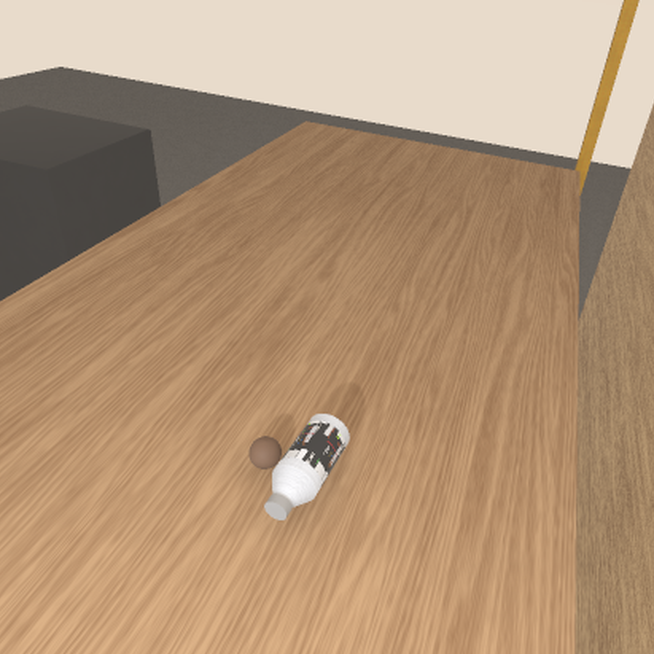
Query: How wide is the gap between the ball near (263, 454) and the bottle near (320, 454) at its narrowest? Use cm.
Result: 1
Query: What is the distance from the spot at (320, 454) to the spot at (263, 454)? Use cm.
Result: 8
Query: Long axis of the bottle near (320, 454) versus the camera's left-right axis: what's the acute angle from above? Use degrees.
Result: 64
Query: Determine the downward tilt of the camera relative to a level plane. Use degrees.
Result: 35
